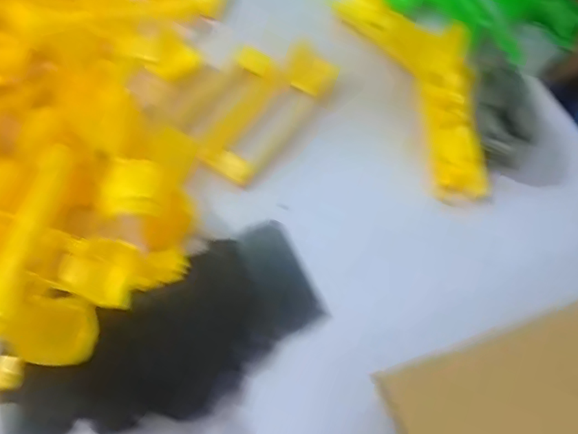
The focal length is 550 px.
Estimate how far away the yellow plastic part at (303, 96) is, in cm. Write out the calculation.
Edges: (322, 57), (213, 170)
Real span ≈ 14.3 cm
Span in pixels = √((322 − 213)² + (170 − 57)²) = 157 px
Distance from the camera = focal length × real span / span in pixels = 550 × 14.3 / 157 = 50.1 cm
